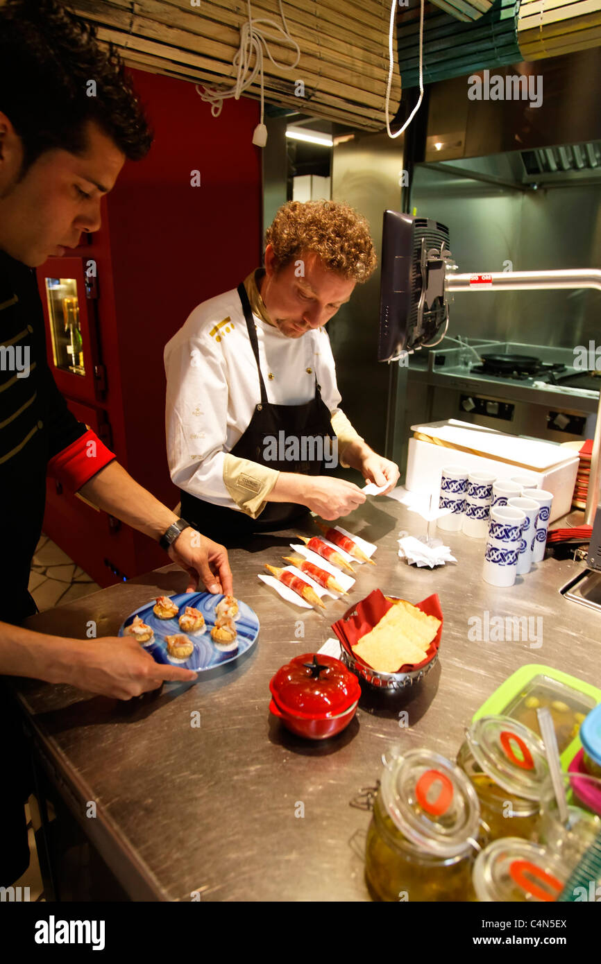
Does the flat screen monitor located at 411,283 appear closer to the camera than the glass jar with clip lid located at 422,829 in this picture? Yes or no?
No.
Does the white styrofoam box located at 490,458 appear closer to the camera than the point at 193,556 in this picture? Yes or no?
No.
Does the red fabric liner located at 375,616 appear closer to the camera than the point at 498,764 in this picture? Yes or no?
No.
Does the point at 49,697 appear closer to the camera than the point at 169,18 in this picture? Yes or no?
Yes.
